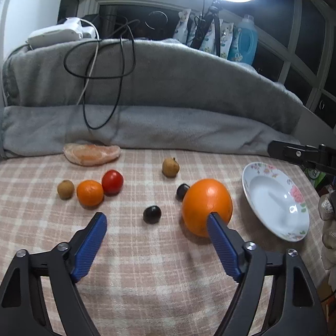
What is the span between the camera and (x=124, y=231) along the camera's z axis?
17.8cm

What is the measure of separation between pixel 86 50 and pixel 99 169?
21.7cm

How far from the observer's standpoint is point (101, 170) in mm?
241

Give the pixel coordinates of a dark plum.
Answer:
(152, 214)

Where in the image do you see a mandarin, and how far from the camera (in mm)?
(90, 192), 179 mm

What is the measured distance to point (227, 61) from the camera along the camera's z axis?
264 millimetres

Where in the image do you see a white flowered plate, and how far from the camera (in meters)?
(275, 202), 0.260 meters

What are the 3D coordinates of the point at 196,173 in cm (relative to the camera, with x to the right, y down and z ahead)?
(5.2, 1.0, 28.3)

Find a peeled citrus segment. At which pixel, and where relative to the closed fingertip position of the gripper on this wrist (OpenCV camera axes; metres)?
[91, 154], offset (-0.112, -0.060, 0.102)

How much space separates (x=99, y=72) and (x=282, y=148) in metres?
0.299

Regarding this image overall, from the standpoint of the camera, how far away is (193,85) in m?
0.289

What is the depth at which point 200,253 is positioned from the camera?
175 millimetres

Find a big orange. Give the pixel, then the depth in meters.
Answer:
(206, 205), 0.166 meters

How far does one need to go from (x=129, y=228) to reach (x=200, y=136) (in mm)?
221

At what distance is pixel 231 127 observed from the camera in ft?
1.112

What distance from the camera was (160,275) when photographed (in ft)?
0.480

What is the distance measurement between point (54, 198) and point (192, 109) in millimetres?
298

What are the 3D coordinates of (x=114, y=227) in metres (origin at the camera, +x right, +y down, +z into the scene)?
(-0.065, 0.073, 0.180)

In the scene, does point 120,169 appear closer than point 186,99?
Yes

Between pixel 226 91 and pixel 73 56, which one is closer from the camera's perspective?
pixel 73 56

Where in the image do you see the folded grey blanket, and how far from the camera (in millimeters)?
[146, 104], 300 millimeters

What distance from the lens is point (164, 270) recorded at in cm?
15.2

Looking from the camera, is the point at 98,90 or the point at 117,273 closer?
the point at 117,273
